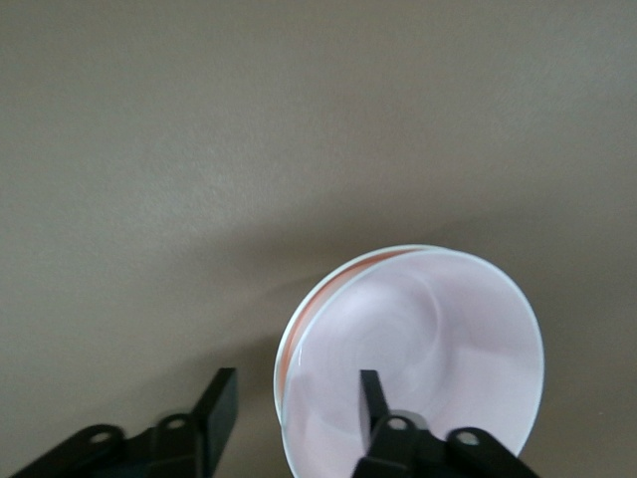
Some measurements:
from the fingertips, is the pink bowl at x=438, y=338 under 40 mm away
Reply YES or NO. NO
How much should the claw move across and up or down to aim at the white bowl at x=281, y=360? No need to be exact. Left 9 mm, up 3 mm
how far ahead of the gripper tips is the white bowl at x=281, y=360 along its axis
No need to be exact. Roughly 25 mm
